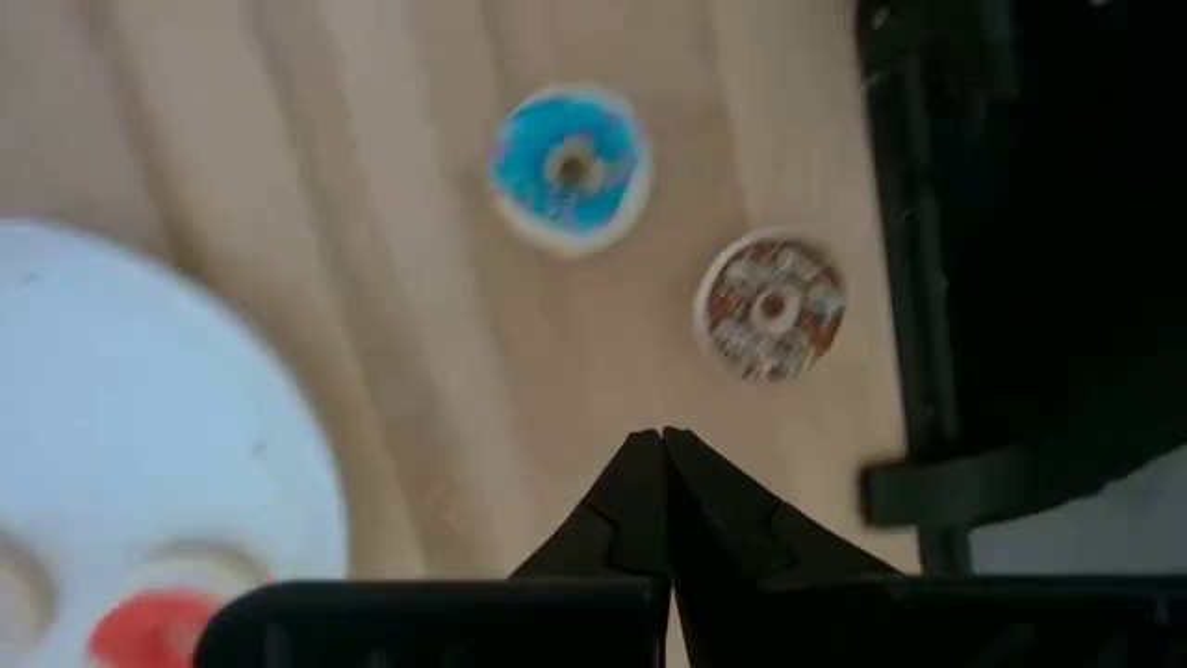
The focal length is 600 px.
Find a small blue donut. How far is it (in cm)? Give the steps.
Position in the image: (570, 160)
Edges: (498, 139), (646, 198)
Span in pixels = sqrt((646 - 498)^2 + (198 - 139)^2) = 159 px
Physical span ≈ 4.8 cm
Depth = focal length * physical span / span in pixels = 600 * 4.8 / 159 = 18.1 cm
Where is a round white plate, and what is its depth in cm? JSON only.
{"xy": [167, 455], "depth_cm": 20.4}
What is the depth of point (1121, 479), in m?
0.227
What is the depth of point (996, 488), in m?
0.217
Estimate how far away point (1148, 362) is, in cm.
21.8
